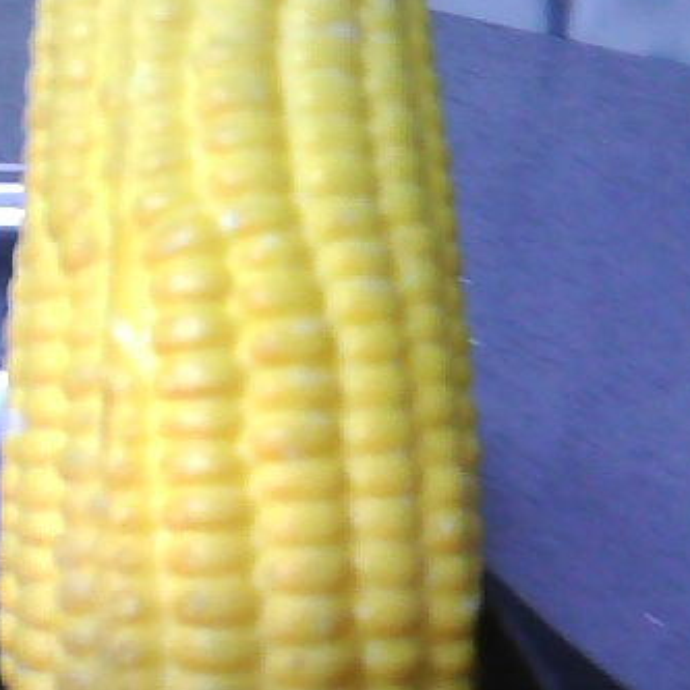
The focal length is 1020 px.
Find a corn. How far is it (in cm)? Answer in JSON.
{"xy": [237, 556], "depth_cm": 8.2}
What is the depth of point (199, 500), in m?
0.082
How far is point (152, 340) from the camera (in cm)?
8.4
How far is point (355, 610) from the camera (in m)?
0.085
